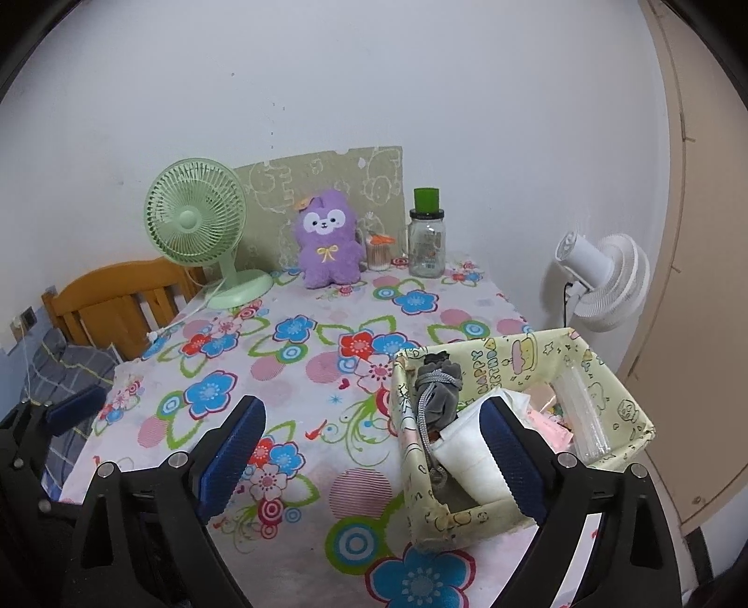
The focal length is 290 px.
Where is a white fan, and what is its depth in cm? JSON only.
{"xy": [611, 273], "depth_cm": 54.4}
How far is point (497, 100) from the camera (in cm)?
51.0
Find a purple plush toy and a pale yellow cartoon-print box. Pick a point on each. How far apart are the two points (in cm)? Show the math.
Purple plush toy: at (331, 254), depth ≈ 57.5 cm
Pale yellow cartoon-print box: at (510, 362), depth ≈ 25.8 cm
Difference across the image ≈ 28.1 cm
Depth difference = 57.5 − 25.8 = 31.7 cm
Total distance = √(difference across the image² + depth difference²) = √(28.1² + 31.7²) = 42.4 cm
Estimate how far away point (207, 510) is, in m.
0.056
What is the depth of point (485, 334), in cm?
42.1
